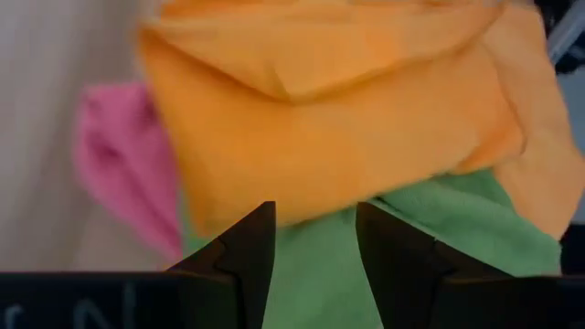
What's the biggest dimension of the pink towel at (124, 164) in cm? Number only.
7.0
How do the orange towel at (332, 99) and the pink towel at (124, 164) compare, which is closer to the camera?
pink towel
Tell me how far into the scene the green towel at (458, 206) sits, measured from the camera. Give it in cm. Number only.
21.2
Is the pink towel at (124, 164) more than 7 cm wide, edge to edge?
nope
